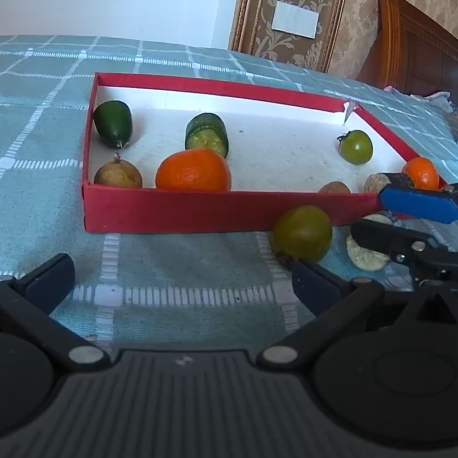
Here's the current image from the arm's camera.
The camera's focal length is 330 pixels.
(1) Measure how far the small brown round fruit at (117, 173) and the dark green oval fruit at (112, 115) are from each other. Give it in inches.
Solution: 3
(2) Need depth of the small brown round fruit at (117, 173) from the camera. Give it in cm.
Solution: 18
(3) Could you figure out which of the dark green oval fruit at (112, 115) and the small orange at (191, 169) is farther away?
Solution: dark green oval fruit
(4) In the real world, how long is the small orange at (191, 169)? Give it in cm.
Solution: 4
